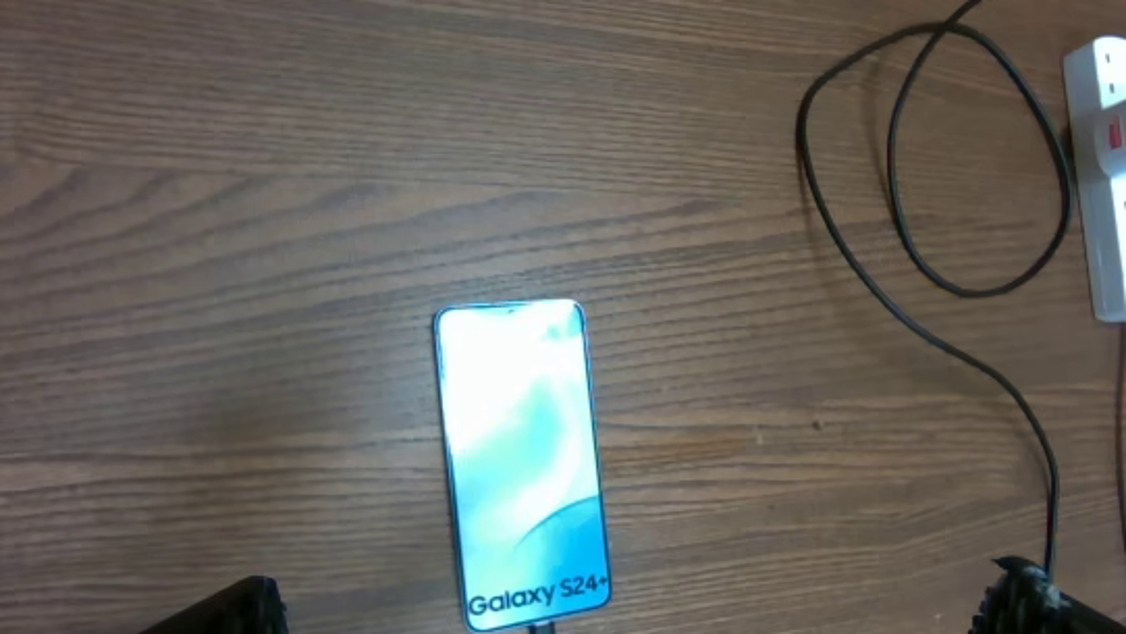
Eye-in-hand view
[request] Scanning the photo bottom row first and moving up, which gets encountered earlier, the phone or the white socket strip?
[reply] The phone
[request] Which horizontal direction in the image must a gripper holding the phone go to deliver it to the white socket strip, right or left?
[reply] Right
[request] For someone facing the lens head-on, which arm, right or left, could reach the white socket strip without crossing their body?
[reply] Left
